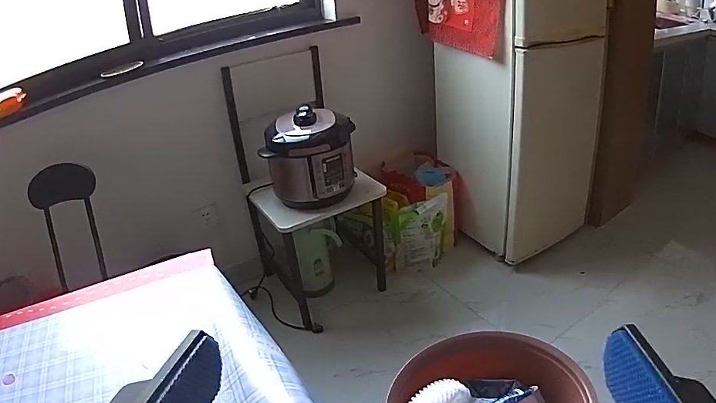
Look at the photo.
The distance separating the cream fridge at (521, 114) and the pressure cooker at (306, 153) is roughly 0.70 m.
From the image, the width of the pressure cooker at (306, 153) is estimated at 0.28 m.
